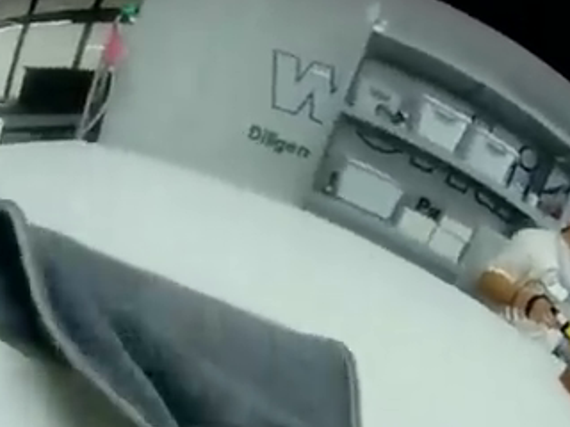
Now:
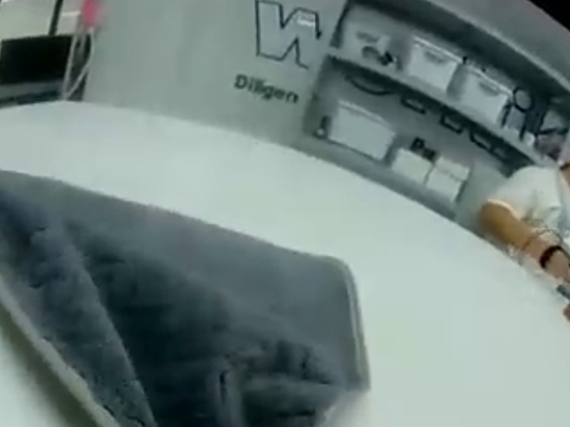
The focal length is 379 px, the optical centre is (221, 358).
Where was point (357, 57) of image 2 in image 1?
[369, 116]
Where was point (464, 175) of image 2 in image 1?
[466, 235]
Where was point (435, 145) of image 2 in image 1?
[440, 204]
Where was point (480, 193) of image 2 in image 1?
[481, 255]
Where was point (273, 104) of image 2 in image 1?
[284, 157]
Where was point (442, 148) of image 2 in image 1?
[447, 207]
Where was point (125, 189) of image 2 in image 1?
[139, 248]
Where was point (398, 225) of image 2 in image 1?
[399, 292]
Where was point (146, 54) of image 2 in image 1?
[165, 99]
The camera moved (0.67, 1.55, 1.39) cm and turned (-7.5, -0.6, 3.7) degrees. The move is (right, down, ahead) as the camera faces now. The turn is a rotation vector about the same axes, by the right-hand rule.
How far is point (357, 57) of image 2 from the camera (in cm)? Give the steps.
In image 1: (369, 116)
Lens distortion: too large to triangulate
Depth ≈ 138.9 cm
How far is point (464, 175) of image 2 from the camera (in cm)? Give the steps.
In image 1: (466, 235)
Lens distortion: too large to triangulate
Depth ≈ 178.1 cm
